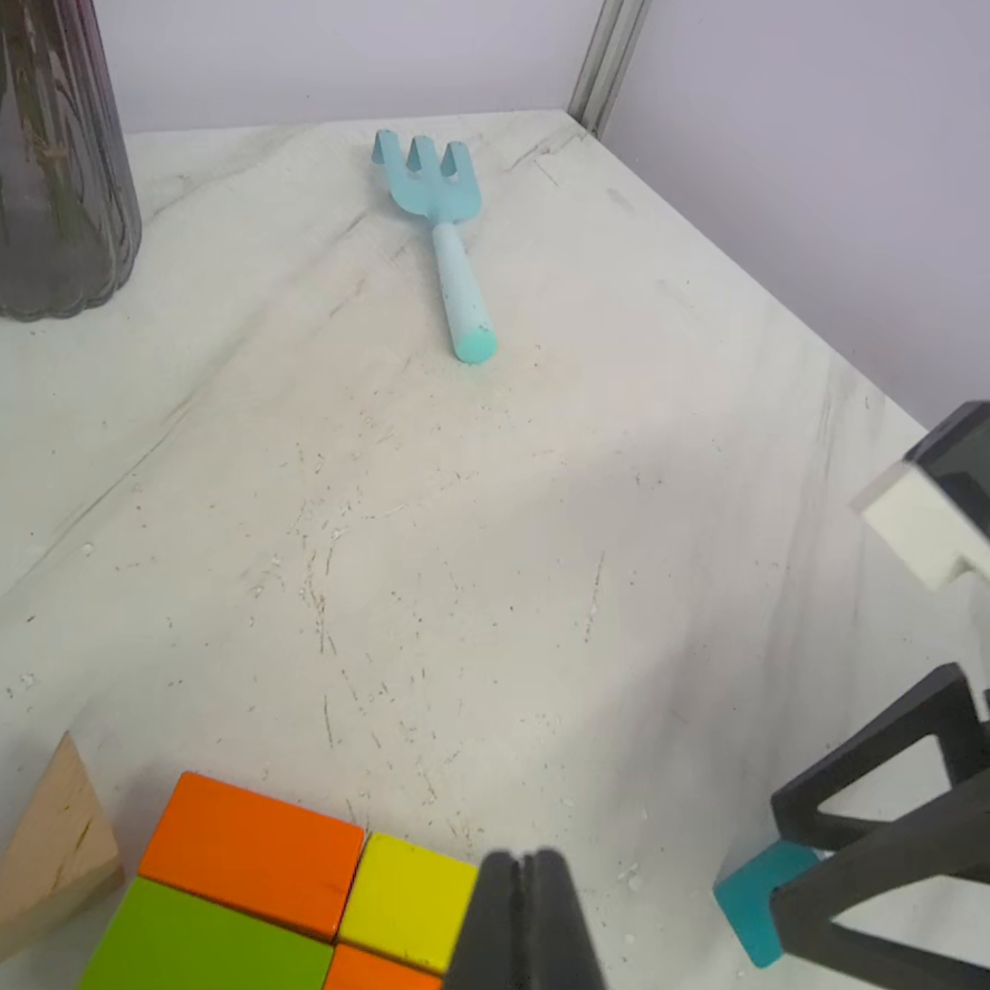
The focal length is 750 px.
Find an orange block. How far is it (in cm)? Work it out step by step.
Position in the image: (252, 853)
Opposite edges: (161, 821), (350, 887)
Span in pixels = sqrt((350 - 161)^2 + (887 - 821)^2) = 200 px
True span: about 5.9 cm
Depth = focal length * true span / span in pixels = 750 * 5.9 / 200 = 22.1 cm
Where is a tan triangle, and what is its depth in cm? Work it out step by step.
Position in the image: (59, 866)
Opposite edges: (8, 846), (101, 894)
Span in pixels = sqrt((101 - 8)^2 + (894 - 846)^2) = 105 px
True span: about 2.9 cm
Depth = focal length * true span / span in pixels = 750 * 2.9 / 105 = 20.7 cm
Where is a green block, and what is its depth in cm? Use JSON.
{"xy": [208, 983], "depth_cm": 20.4}
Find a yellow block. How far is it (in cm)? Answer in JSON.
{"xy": [409, 900], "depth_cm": 23.3}
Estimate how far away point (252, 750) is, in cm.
27.4
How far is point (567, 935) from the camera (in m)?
0.078
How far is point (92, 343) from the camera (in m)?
0.367
